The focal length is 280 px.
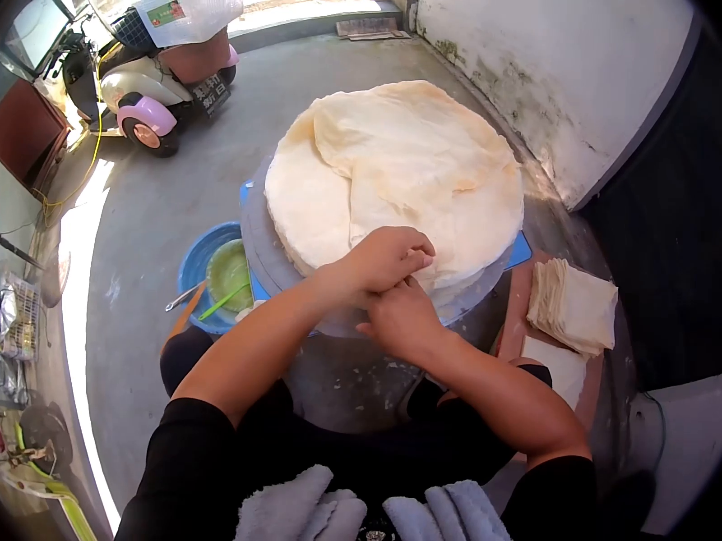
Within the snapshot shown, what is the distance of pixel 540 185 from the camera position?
104.6cm

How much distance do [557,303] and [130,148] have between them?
2.10 meters

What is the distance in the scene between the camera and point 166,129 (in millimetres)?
899

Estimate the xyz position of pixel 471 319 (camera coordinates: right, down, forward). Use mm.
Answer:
(358, 160, 843)

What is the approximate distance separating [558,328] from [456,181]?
435mm

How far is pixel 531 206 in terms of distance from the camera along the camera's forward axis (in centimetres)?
102.7

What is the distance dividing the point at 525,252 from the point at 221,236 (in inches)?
34.10

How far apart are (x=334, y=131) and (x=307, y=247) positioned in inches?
10.13

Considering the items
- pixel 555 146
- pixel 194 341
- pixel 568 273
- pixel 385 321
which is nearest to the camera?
pixel 385 321

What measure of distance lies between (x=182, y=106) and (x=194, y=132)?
181 millimetres

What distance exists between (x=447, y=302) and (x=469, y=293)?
54 millimetres

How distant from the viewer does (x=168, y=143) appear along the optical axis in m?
0.99

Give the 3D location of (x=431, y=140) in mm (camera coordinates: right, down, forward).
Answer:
(161, -289, 559)

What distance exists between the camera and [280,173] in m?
0.49

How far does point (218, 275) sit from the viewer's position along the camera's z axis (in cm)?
79.3

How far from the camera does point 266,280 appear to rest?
529 millimetres

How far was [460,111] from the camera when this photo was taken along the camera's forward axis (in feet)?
1.79

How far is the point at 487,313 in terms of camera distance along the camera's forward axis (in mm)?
843

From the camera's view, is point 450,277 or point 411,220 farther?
point 411,220

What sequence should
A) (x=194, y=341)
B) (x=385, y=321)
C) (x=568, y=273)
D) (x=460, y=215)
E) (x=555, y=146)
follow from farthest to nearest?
(x=555, y=146) > (x=568, y=273) > (x=460, y=215) > (x=194, y=341) > (x=385, y=321)

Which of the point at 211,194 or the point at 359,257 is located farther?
the point at 211,194

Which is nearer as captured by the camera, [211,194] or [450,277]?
[450,277]

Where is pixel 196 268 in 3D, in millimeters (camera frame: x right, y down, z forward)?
(-533, -2, 793)
